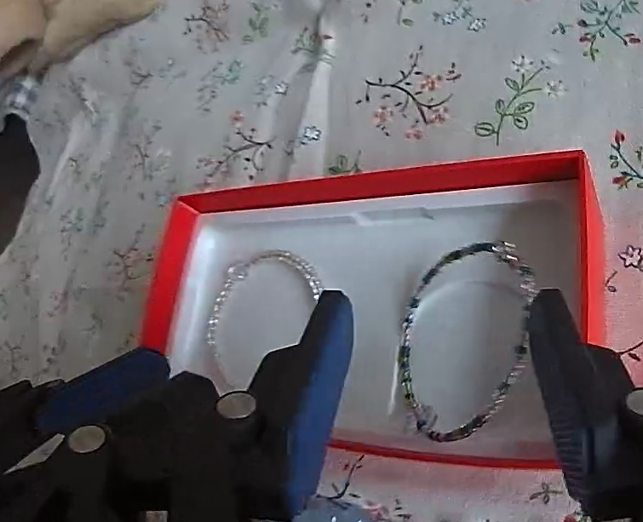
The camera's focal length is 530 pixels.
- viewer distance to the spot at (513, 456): 126 mm
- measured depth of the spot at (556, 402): 85 mm
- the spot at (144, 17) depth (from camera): 437 mm
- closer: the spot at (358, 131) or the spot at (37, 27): the spot at (358, 131)
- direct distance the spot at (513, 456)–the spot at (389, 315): 70 mm
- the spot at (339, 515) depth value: 200 mm
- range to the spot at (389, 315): 182 mm
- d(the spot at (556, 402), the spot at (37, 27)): 751 mm
